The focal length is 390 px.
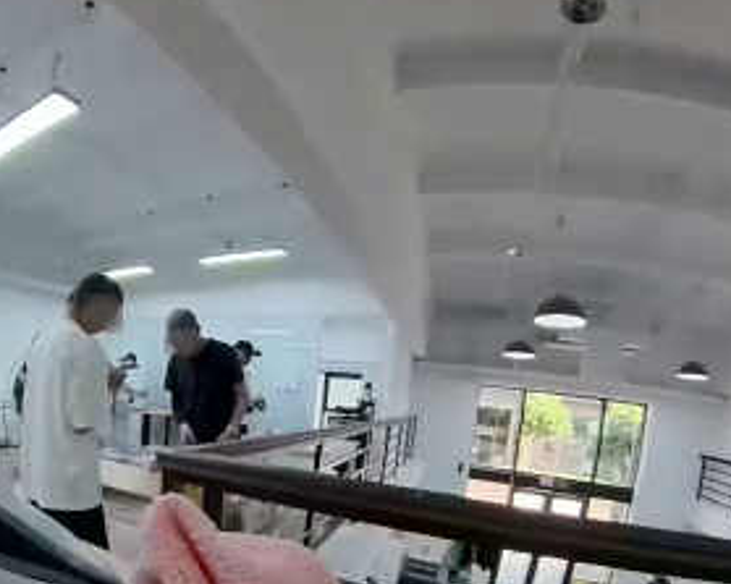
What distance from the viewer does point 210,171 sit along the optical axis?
4.705 metres

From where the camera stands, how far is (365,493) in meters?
0.742

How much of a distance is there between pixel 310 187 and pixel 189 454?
1.480 metres

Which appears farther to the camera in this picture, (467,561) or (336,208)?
(467,561)

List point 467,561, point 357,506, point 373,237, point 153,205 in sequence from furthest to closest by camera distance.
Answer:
point 467,561 → point 153,205 → point 373,237 → point 357,506

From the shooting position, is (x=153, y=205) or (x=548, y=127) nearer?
(x=548, y=127)

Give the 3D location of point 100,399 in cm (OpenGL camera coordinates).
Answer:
(-92.4, -33.4, -115.9)

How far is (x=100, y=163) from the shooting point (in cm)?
415.0

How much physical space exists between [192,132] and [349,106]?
97.43 inches

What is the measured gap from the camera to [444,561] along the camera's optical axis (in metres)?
7.205

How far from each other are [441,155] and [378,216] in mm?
1977

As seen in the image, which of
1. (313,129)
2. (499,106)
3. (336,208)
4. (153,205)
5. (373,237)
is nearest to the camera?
(313,129)

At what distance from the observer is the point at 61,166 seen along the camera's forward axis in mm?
4001

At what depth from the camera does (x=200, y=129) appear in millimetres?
3938

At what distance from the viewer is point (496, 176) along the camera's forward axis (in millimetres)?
4675

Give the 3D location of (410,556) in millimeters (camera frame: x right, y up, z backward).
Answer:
(1255, -5372, -7299)

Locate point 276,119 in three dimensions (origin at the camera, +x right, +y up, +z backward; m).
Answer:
(-0.298, 0.657, -1.512)

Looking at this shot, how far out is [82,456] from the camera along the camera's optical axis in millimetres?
1057

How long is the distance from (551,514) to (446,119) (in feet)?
12.673

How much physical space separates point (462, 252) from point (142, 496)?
18.047 ft

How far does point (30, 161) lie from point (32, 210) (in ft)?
4.755

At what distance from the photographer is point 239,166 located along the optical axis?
4.640 meters
